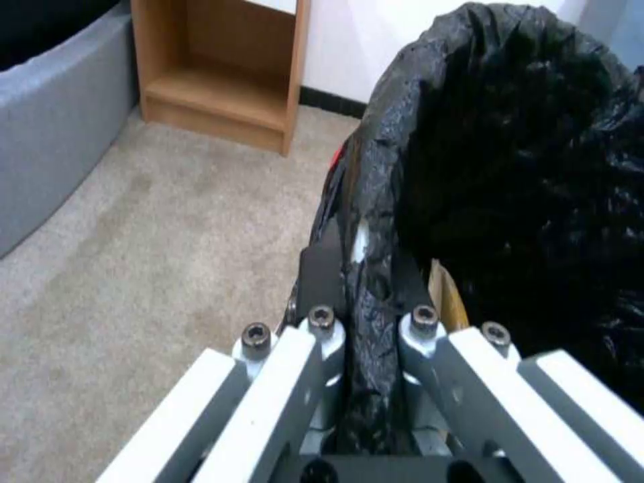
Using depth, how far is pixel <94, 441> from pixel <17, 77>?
Approx. 0.457 meters
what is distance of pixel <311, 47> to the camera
Approx. 1.083 meters
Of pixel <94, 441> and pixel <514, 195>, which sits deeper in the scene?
Pixel <94, 441>
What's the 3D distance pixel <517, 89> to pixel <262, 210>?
Approx. 0.618 meters
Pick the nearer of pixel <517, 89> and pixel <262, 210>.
Pixel <517, 89>
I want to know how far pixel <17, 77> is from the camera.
Approx. 0.527 meters
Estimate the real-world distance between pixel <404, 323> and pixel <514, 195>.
Approx. 0.176 meters
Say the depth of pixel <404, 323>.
Approx. 0.090 meters
